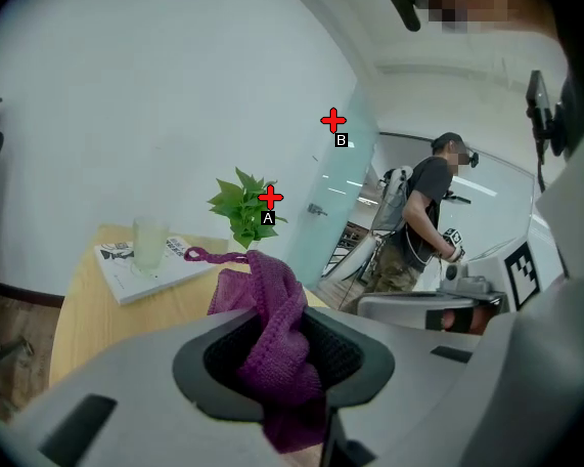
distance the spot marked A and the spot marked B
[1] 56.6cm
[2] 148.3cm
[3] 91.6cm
3
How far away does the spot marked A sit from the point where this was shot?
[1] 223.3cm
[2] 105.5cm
2
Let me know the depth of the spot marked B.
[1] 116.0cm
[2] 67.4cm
1
